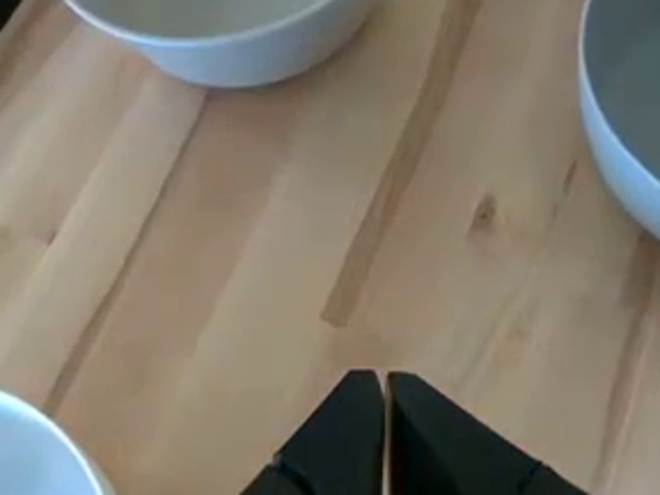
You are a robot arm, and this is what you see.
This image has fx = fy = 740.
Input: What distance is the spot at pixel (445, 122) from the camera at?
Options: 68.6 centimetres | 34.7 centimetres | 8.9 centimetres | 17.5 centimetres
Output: 34.7 centimetres
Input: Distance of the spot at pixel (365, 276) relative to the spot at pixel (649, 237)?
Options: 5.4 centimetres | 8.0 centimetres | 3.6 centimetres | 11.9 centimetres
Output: 11.9 centimetres
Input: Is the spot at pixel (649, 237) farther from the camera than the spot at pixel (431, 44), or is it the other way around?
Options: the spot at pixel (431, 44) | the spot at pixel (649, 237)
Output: the spot at pixel (431, 44)
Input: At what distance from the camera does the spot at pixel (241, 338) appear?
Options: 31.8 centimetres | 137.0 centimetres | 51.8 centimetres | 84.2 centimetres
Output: 31.8 centimetres
